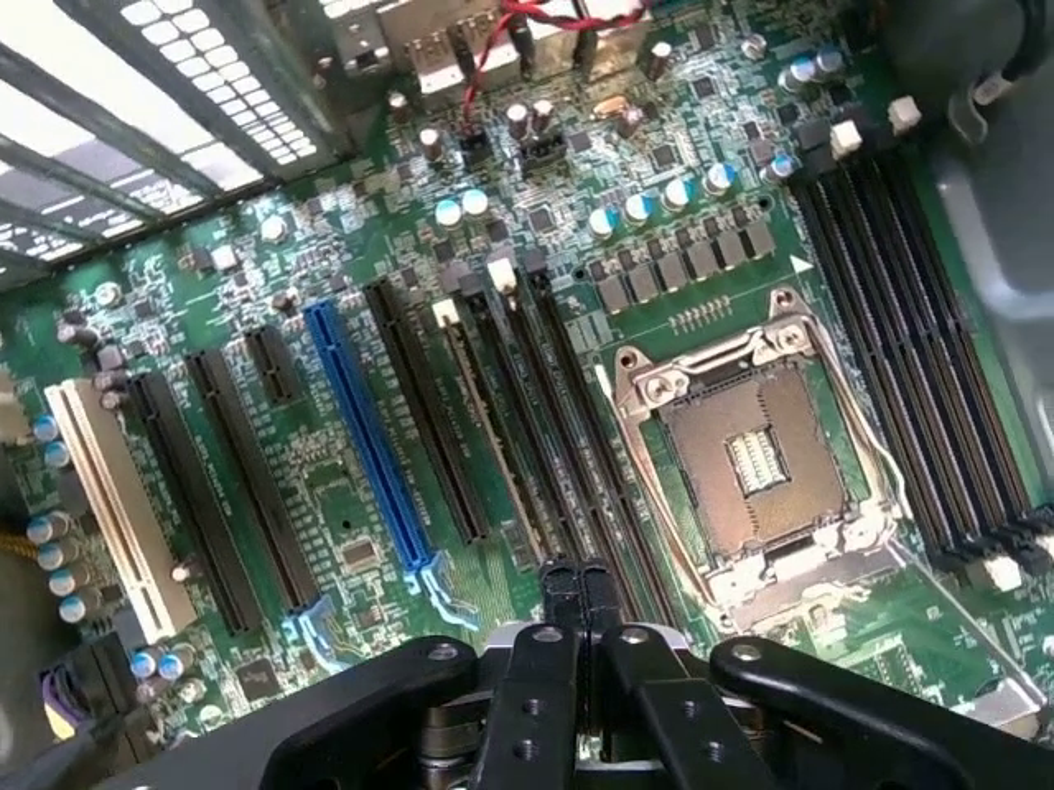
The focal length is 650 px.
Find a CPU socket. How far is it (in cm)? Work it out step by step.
Location: (750, 451)
Opposite edges: (713, 344), (811, 583)
Span in pixels = sqrt((811 - 713)^2 + (583 - 344)^2) = 258 px
True span: about 8.4 cm
Depth = focal length * true span / span in pixels = 650 * 8.4 / 258 = 21.2 cm
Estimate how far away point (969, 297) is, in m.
0.218
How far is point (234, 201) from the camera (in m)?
0.212
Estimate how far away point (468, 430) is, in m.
0.215
